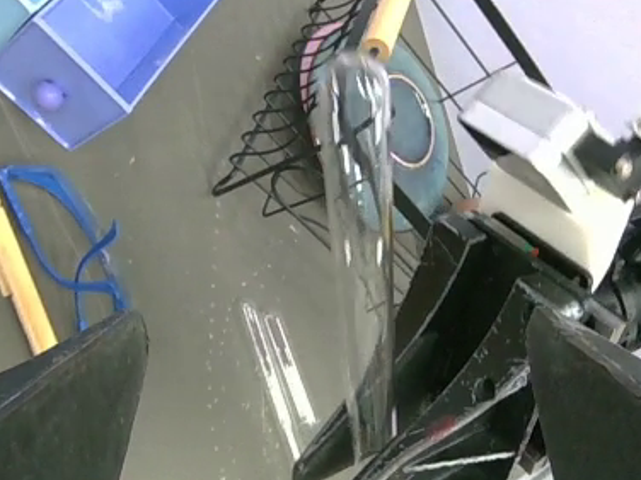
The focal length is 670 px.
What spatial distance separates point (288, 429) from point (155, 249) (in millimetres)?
178

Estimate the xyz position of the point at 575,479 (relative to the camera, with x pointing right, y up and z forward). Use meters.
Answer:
(0.046, -0.043, 0.118)

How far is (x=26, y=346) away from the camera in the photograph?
1.313ft

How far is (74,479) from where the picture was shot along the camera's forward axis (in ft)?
0.361

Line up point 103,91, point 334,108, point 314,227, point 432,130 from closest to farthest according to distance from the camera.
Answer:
1. point 334,108
2. point 103,91
3. point 314,227
4. point 432,130

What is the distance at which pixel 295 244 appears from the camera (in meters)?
0.591

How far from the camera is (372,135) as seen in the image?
165 mm

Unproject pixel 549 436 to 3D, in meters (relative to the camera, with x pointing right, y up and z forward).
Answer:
(0.046, -0.039, 0.132)

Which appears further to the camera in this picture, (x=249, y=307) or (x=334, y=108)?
(x=249, y=307)

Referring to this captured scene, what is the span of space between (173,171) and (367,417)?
326mm

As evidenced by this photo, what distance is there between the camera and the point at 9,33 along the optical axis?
395mm

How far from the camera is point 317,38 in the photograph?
62.7 cm

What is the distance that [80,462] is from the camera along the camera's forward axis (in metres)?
0.113

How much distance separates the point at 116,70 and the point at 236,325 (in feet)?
0.699

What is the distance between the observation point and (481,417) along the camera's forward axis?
9.69 inches

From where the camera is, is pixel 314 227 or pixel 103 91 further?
pixel 314 227

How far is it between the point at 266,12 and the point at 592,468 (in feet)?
1.982

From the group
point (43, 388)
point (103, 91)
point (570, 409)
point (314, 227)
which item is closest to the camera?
point (43, 388)

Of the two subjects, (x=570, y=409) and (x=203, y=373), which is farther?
(x=203, y=373)

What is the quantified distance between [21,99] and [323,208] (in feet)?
0.932

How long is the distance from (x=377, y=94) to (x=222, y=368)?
1.221 ft

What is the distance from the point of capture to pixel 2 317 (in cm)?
39.5

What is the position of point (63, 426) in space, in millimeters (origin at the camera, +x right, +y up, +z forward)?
(-41, -30, 106)
